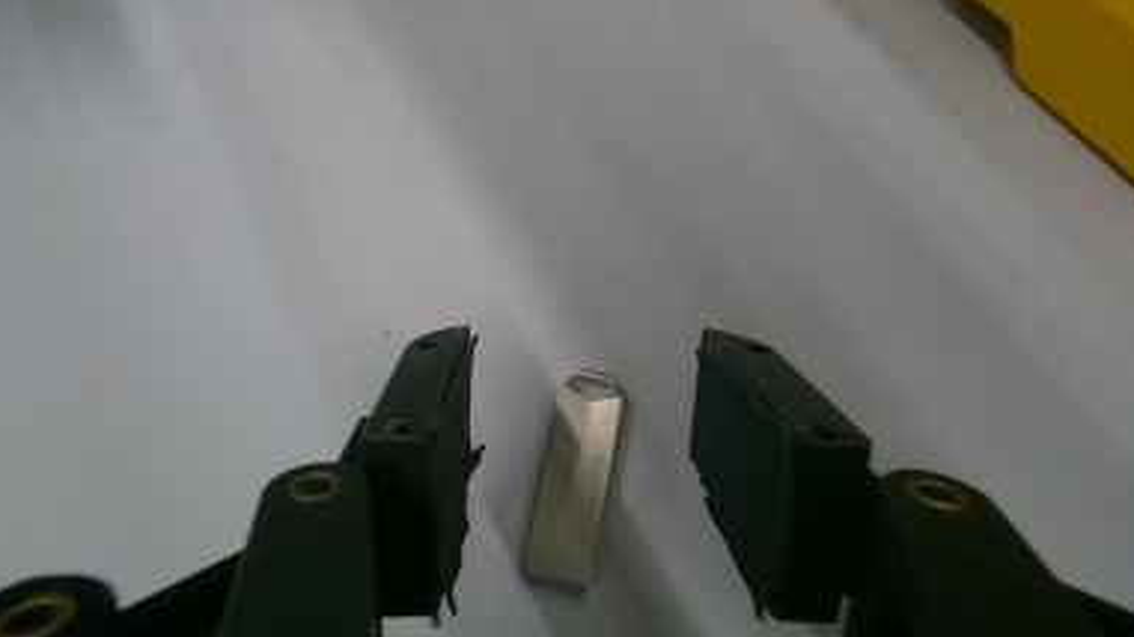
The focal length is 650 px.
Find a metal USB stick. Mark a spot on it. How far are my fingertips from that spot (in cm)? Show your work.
Where the fingertips would meet: at (570, 367), depth ≈ 11.2 cm
Metal USB stick: at (575, 480), depth ≈ 11.7 cm
Forward = object depth - fingertip depth = 11.7 - 11.2 = 0.5 cm
Right of the fingertips ≈ 0.1 cm
Down from the fingertips ≈ 2.1 cm
Distance = √(forward² + right² + down²) = √(0.5² + 0.1² + 2.1²) = 2.2 cm
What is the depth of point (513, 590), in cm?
11.3
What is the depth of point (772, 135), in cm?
15.0
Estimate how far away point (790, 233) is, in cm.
13.9
